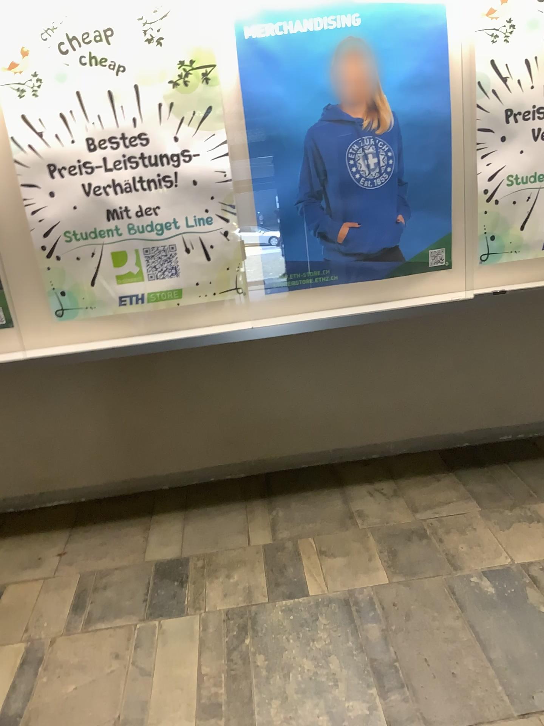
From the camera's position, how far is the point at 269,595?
2145 mm

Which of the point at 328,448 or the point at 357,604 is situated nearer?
the point at 357,604

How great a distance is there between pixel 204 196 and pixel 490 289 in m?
1.32

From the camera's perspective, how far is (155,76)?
7.72 ft

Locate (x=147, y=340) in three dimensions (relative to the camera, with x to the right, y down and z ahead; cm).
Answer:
(-52, -6, 257)

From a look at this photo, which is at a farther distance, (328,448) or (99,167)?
(328,448)

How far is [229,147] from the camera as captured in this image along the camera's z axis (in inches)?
97.1

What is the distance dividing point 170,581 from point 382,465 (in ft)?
3.81

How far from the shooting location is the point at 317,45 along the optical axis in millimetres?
2375

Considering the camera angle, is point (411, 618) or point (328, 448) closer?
point (411, 618)

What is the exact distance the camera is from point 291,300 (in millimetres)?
2680

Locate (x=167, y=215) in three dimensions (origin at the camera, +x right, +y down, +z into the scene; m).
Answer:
(-0.43, -0.58, 2.52)

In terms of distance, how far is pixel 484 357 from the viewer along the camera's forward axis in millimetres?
2889

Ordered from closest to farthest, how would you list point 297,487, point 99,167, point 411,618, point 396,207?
point 411,618, point 99,167, point 396,207, point 297,487

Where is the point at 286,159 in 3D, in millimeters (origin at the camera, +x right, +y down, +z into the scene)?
(63, -807, 2492)

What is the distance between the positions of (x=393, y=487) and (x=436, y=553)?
1.60ft

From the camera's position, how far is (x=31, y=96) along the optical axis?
234 cm

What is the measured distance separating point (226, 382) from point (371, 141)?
123 cm

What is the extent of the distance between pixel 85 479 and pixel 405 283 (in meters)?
1.76

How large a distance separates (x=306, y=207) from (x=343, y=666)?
173 centimetres

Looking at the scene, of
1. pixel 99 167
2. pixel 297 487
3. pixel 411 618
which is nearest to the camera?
pixel 411 618

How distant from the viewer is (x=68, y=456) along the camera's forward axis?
2.86 m

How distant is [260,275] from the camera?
8.64 ft
